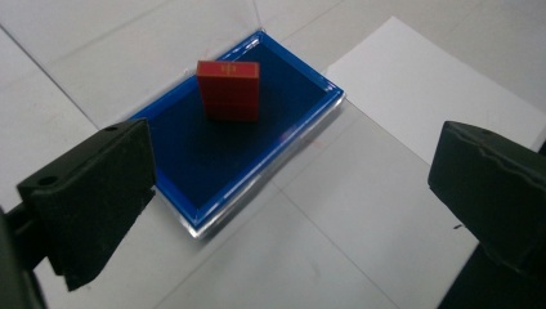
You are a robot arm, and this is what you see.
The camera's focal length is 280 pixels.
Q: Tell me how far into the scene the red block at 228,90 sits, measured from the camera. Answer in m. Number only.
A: 0.154
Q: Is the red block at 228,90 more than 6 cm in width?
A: No.
